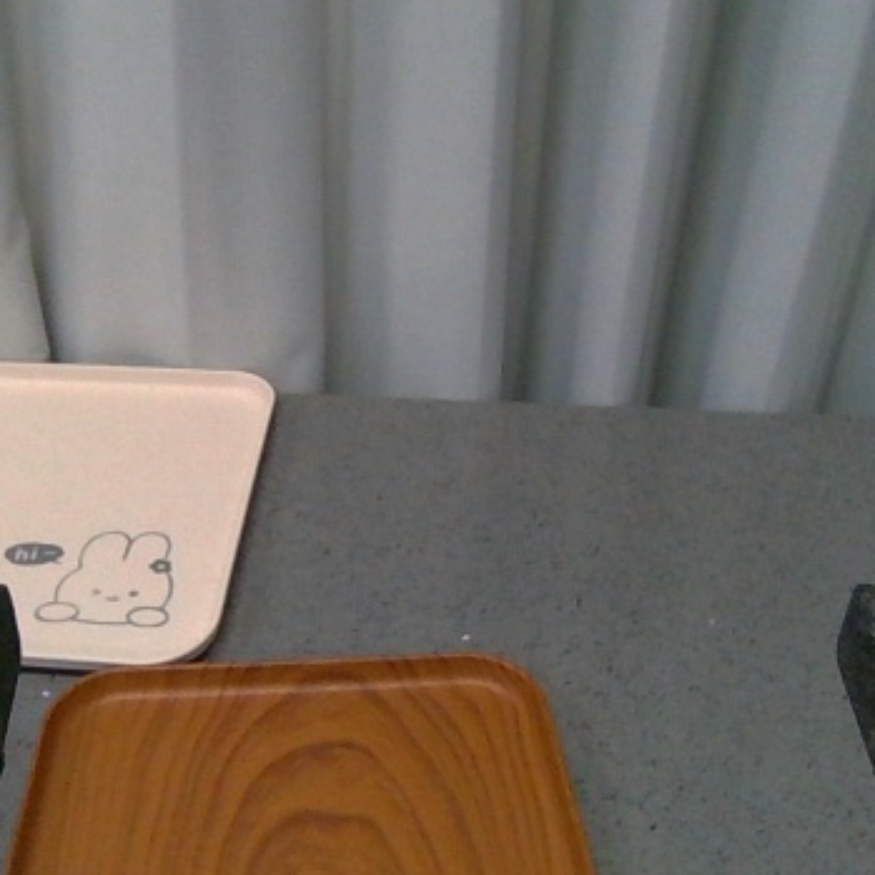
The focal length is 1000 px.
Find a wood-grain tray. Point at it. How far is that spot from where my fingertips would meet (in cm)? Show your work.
Where the fingertips would meet: at (405, 610), depth ≈ 10.0 cm
Wood-grain tray: at (362, 813), depth ≈ 39.9 cm
Forward = object depth - fingertip depth = 39.9 - 10.0 = 29.9 cm
Right of the fingertips ≈ 0.6 cm
Down from the fingertips ≈ 14.9 cm
Distance = √(forward² + right² + down²) = √(29.9² + 0.6² + 14.9²) = 33.4 cm
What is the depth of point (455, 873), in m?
0.38
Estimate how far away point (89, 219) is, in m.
0.63
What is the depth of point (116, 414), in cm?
66.1
